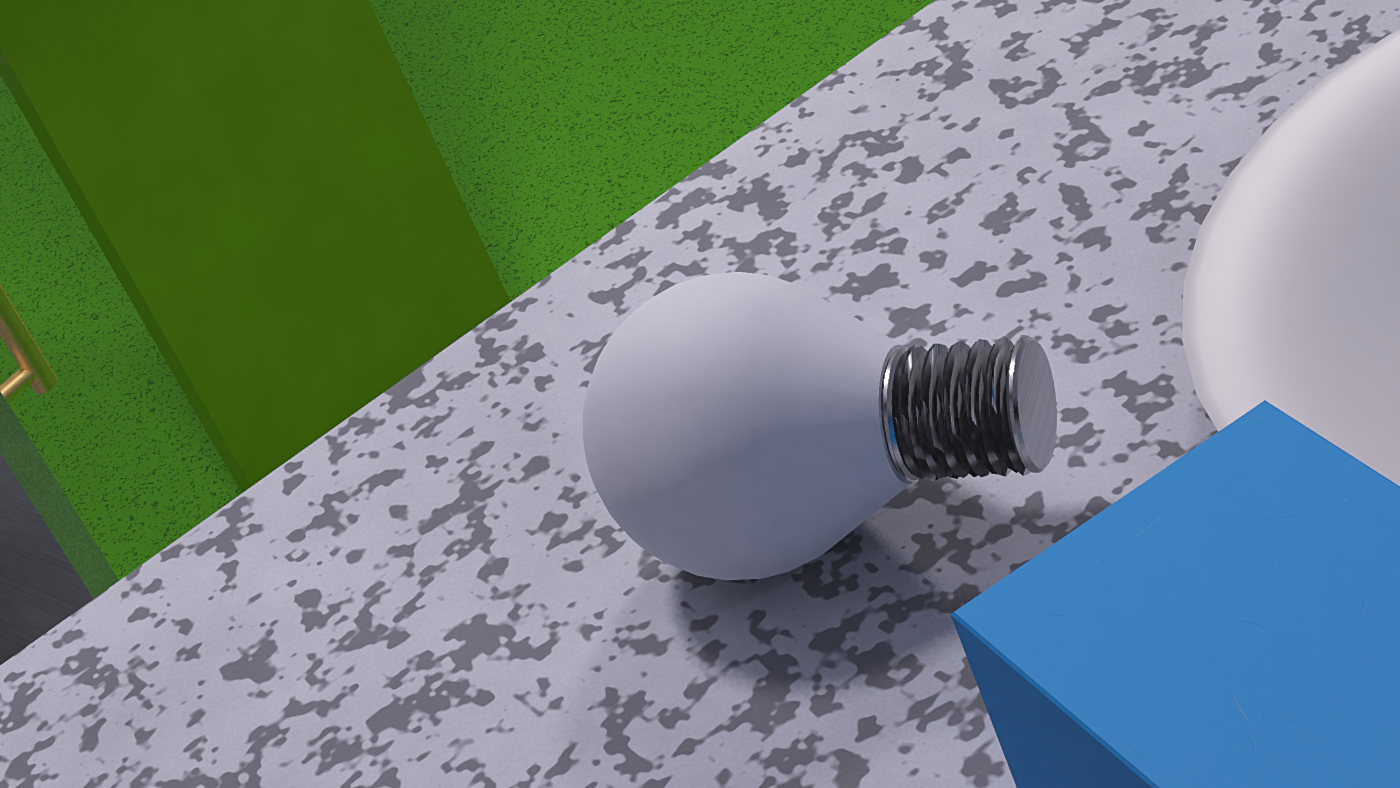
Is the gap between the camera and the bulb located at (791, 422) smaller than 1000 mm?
Yep.
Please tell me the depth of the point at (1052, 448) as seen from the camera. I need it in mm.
504 mm.
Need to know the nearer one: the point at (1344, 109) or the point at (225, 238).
The point at (1344, 109).
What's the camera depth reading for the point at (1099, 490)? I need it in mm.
519 mm.
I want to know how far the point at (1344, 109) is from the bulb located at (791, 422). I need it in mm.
147 mm.
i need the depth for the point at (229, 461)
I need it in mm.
1776 mm.
